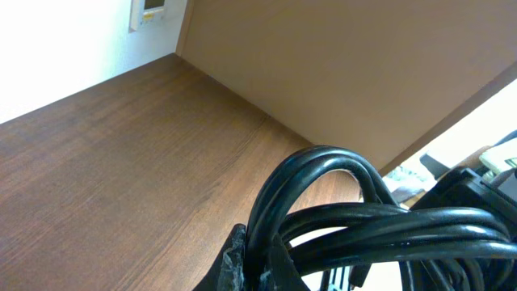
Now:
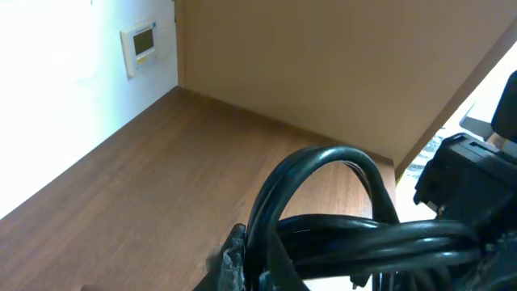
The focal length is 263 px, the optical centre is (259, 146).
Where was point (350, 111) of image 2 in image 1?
[336, 121]
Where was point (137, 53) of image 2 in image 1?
[146, 8]
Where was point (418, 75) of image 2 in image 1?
[403, 105]
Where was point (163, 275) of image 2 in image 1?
[128, 234]
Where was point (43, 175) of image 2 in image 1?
[16, 105]
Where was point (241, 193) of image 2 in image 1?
[218, 173]
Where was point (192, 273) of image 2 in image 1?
[157, 238]
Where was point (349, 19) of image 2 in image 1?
[358, 36]
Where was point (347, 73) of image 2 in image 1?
[343, 85]
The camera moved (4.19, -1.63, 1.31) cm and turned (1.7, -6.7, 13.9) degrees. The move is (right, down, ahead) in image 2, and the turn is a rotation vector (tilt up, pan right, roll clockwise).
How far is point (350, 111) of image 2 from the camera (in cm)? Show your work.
Match in image 1: (336, 121)
Lens distortion: small
Corrected for the turn = (336, 121) rotated by (-1.7, 6.7, -13.9) degrees = (362, 106)
Shift in x = 362 - 350 = 12 px
Pixels from centre = 362 - 259 = 103 px
Depth = (focal length * move right - pixels from centre * move ahead) / shift = (263 * 4.19 - 103 * 1.31) / 12 = (1101.97 - 134.93) / 12 = 967.04 / 12 = 80.6 cm
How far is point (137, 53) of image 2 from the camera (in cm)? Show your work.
Match in image 1: (146, 8)
Lens distortion: small
Corrected for the turn = (146, 8) rotated by (-1.7, 6.7, -13.9) degrees = (155, 50)
Shift in x = 155 - 137 = 18 px
Pixels from centre = 155 - 259 = -104 px
Depth = (focal length * move right - pixels from centre * move ahead) / shift = (263 * 4.19 - (-104) * 1.31) / 18 = (1101.97 - (-136.24)) / 18 = 1238.21 / 18 = 68.8 cm
